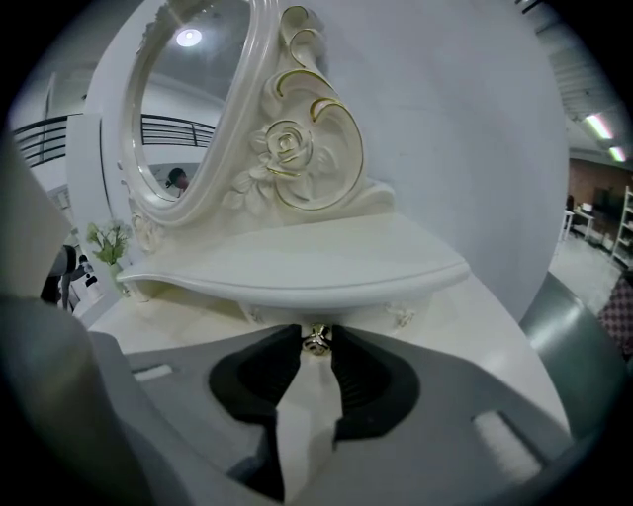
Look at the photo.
> What's the range from the camera to the white mirrored box at pixel (326, 261)?
About 0.099 m.
> Distance from camera to the point at (187, 234) minus distance to the point at (436, 183): what is it?
About 0.101 m.
> what is distance between the white mirrored box at pixel (326, 261) and the point at (301, 144)
About 0.133 m.
> Between the point at (225, 180) and the point at (436, 183), how far is it?
About 0.297 m.
> depth of the point at (236, 215)
About 0.219 m.
> Estimate how far from the lens the point at (301, 144) is.
About 0.141 m.
> Is it more than 0.1 m from the camera to the point at (207, 167)? Yes or no?
Yes.
